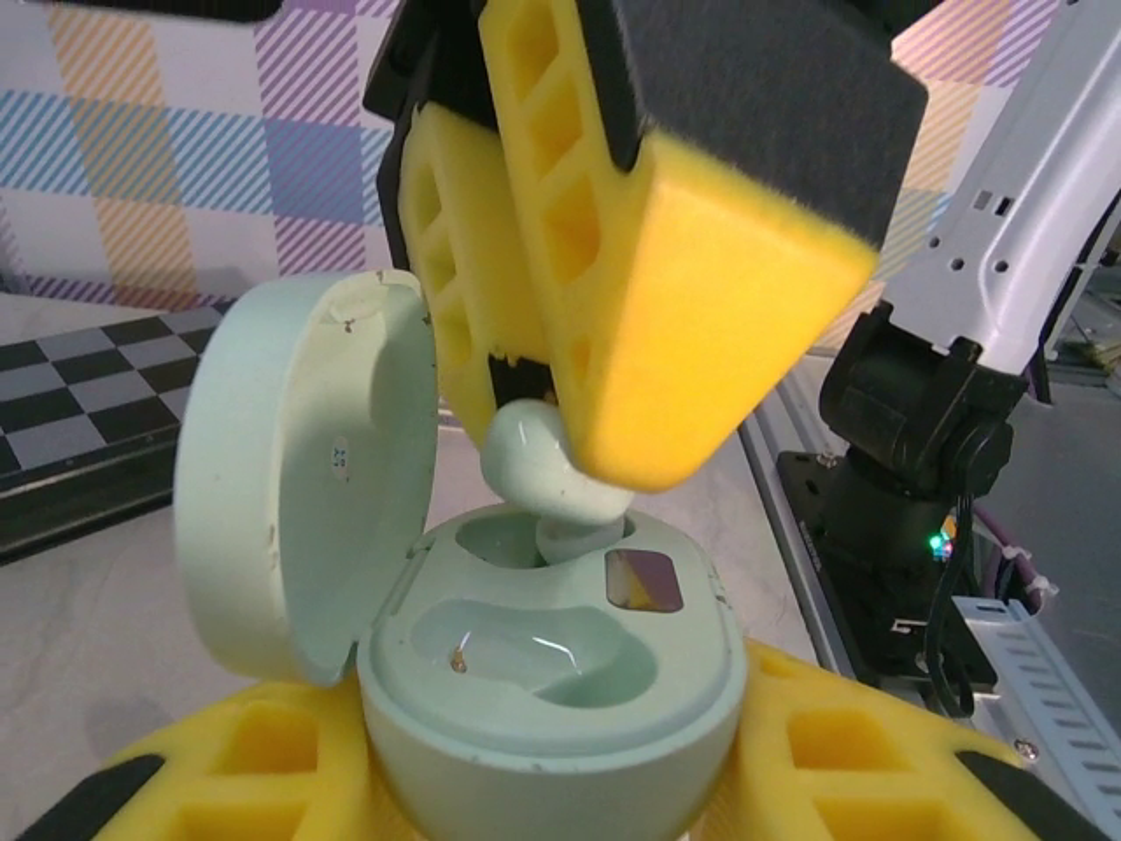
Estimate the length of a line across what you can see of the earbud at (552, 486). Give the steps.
True span ≈ 2.1 cm
Edge pixels: (494, 421), (604, 544)
Span in pixels = sqrt((604 - 494)^2 + (544 - 421)^2) = 165 px
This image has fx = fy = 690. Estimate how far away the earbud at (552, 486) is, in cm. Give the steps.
Distance = focal length * true span / span in pixels = 690 * 2.1 / 165 = 8.8 cm
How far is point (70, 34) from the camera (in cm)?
58.6
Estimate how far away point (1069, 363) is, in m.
0.72
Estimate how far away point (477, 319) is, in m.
0.10
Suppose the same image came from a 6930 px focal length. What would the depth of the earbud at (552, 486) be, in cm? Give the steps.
Distance = focal length * true span / span in pixels = 6930 * 2.1 / 165 = 88.2 cm
